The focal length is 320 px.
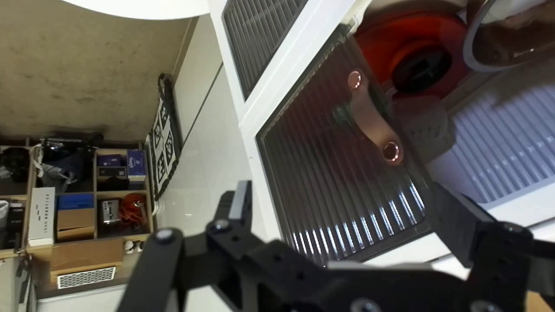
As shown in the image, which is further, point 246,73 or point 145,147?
point 145,147

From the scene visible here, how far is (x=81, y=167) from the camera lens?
2503 mm

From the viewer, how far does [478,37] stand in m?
0.367

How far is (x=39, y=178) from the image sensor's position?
2.415 meters

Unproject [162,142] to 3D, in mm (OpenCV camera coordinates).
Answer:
(-791, -91, 2201)

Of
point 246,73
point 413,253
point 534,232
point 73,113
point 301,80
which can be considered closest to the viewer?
point 534,232

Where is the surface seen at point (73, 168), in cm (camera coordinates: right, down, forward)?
(-157.6, 9.6, 245.8)

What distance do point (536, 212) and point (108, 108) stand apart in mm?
2635

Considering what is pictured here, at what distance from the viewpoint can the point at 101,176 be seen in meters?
2.589

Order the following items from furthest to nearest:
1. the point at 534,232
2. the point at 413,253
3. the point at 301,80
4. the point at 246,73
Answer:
the point at 246,73, the point at 301,80, the point at 413,253, the point at 534,232

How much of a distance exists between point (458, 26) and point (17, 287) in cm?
285.7

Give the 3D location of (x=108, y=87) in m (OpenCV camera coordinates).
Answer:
(-1.148, -0.468, 2.168)

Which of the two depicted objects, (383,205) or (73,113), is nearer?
(383,205)

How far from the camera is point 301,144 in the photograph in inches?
14.09

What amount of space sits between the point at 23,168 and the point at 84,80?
3.253 feet

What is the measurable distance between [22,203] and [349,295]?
3.035 m

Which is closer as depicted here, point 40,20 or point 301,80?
point 301,80

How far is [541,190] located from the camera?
0.548ft

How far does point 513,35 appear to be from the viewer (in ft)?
1.195

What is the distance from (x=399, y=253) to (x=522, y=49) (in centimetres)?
31.0

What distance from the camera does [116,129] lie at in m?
2.615

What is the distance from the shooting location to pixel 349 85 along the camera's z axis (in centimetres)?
28.6

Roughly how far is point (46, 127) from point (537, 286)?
9.808 ft
